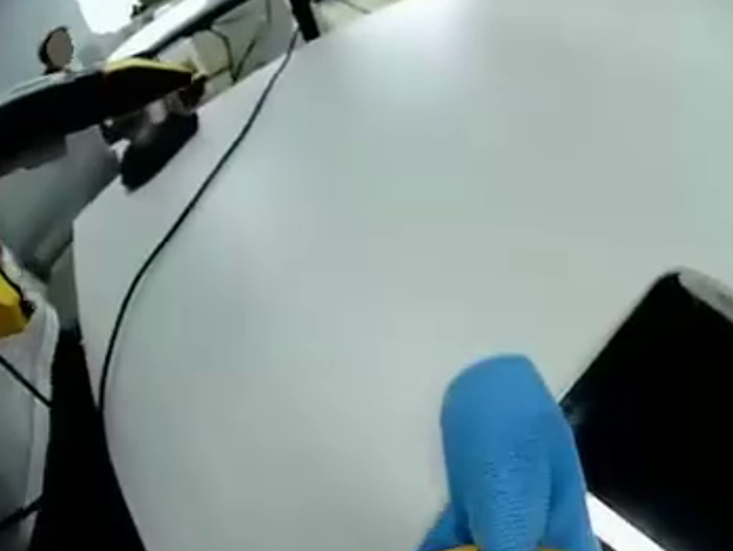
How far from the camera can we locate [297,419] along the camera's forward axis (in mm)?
173

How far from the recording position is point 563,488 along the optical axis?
0.344 ft

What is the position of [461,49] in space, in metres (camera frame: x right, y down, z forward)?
(0.071, -0.206, 0.359)

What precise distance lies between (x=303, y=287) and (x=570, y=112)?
193mm

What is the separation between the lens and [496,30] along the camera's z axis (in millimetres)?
377

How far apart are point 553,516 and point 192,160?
394 mm

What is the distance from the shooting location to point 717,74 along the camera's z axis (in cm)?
25.1

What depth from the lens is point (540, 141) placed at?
236 millimetres

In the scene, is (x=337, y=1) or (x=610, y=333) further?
(x=337, y=1)

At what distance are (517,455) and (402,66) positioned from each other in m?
0.348

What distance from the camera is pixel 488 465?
107mm

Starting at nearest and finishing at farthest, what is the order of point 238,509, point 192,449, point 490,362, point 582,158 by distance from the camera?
1. point 490,362
2. point 238,509
3. point 192,449
4. point 582,158

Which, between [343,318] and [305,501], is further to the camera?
[343,318]

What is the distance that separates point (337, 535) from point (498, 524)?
6.9 centimetres

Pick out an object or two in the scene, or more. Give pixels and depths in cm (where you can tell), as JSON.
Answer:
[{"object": "blue cleaning cloth", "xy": [507, 470], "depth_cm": 10.5}, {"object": "black cable", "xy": [192, 205]}]

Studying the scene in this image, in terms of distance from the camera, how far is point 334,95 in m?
0.360

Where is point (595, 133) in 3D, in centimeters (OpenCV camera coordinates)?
(12.8, -9.0, 22.9)

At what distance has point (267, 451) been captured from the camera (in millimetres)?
169
